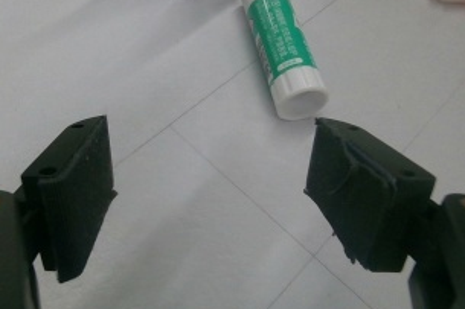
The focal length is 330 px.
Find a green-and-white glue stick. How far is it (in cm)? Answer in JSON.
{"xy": [284, 54], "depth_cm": 16.3}
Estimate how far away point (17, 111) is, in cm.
17.5
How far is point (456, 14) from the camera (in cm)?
21.3
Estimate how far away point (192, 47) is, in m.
0.197
